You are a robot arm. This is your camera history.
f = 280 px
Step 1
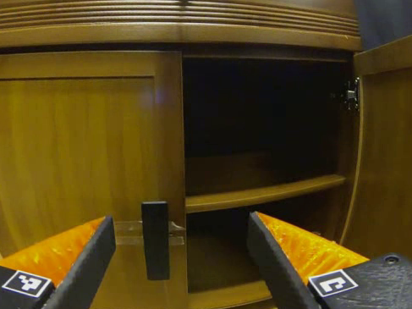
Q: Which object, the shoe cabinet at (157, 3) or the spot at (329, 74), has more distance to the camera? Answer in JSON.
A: {"answer": "spot at (329, 74)"}
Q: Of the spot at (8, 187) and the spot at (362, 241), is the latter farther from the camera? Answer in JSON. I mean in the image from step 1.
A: {"answer": true}
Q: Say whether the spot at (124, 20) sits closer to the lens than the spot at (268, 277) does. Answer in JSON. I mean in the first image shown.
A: {"answer": false}
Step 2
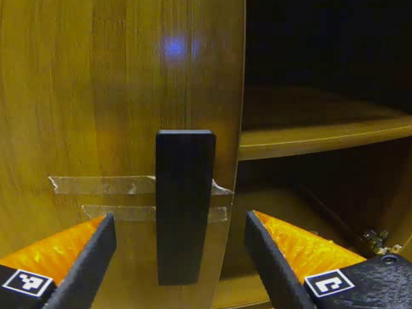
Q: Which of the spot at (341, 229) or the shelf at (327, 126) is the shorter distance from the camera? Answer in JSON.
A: {"answer": "shelf at (327, 126)"}
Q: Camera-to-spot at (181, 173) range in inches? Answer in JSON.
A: {"answer_in": 5.5}
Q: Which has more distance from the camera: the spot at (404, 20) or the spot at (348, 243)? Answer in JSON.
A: {"answer": "spot at (348, 243)"}
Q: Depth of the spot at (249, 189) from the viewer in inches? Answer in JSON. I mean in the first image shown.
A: {"answer_in": 14.4}
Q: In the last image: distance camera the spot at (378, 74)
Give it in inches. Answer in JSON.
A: {"answer_in": 11.8}
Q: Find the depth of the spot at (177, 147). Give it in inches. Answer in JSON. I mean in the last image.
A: {"answer_in": 5.2}
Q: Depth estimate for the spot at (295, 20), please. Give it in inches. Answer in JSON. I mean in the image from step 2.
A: {"answer_in": 15.8}
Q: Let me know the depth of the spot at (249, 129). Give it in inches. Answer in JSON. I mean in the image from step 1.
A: {"answer_in": 25.5}
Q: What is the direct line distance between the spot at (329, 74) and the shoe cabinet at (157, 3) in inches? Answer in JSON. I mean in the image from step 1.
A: {"answer_in": 11.6}
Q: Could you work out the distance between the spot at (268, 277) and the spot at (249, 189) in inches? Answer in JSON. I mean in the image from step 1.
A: {"answer_in": 9.8}
